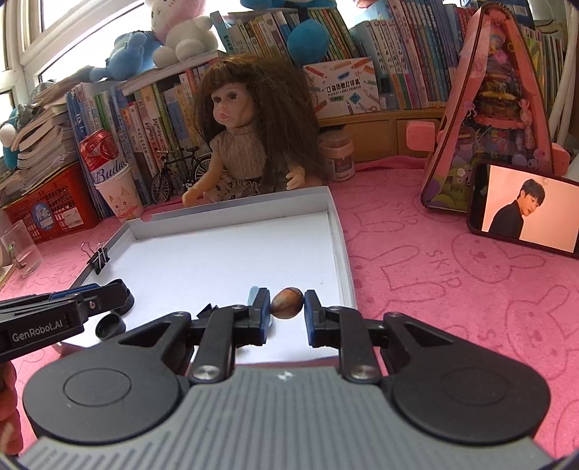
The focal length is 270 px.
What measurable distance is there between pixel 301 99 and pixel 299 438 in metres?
0.36

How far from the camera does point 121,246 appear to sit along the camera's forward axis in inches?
13.45

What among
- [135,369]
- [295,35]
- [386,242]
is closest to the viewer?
[135,369]

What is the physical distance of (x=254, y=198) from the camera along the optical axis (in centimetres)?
33.6

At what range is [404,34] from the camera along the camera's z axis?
0.34 metres

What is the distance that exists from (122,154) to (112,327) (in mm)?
393

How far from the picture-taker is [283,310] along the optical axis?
0.430ft

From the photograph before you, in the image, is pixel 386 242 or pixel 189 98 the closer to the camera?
pixel 386 242

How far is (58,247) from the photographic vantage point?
1.472ft

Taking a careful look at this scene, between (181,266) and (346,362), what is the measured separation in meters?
0.27

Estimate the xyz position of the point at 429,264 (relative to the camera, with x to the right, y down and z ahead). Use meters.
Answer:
(0.135, 0.032, 0.227)

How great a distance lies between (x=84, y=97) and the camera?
37.5cm

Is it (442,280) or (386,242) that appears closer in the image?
(442,280)

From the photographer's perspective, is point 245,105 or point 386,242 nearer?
point 386,242

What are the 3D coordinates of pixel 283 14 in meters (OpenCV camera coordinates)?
(-0.006, -0.396, 0.377)

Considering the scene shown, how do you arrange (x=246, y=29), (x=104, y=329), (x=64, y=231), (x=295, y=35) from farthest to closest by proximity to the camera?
(x=64, y=231) → (x=246, y=29) → (x=295, y=35) → (x=104, y=329)

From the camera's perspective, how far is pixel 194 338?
8.3 cm

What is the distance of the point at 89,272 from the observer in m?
0.27

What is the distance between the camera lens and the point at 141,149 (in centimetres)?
47.0

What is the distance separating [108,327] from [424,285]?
0.964 ft

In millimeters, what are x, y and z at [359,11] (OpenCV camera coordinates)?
(155, -464, 416)

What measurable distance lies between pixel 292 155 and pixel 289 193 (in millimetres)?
61

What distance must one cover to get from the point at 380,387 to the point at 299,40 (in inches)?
18.39
